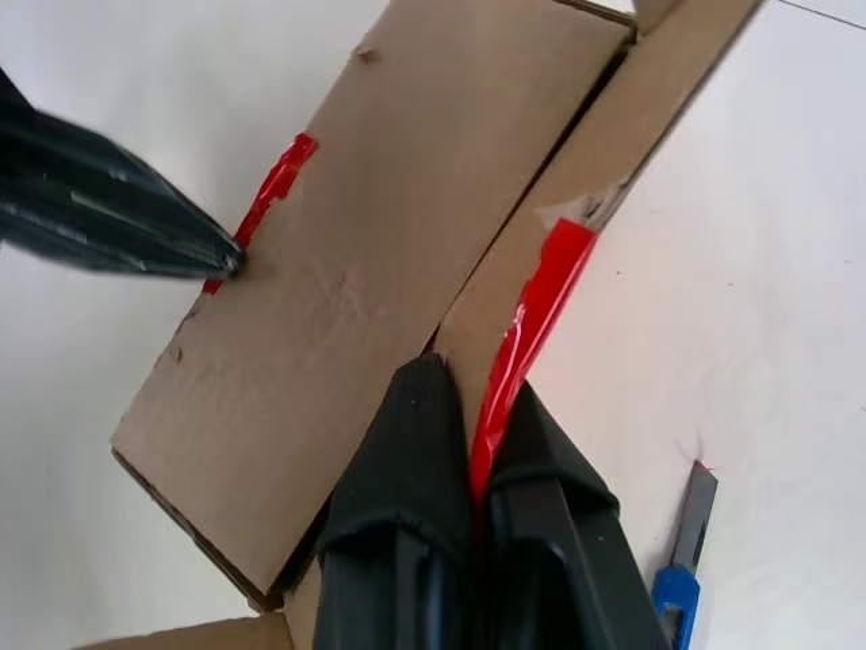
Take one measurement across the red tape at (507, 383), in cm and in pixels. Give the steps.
True size ~ 3.1 cm
Opposite edges: (470, 470), (576, 224)
Apparent size = sqrt((576 - 470)**2 + (470 - 224)**2) = 268 px
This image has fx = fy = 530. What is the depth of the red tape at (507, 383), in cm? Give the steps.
Depth = focal length * true size / apparent size = 530 * 3.1 / 268 = 6.1 cm
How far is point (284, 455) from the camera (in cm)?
11.3
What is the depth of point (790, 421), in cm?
20.4
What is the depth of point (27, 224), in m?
0.118
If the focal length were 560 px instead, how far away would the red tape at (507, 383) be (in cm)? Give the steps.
Depth = focal length * true size / apparent size = 560 * 3.1 / 268 = 6.5 cm
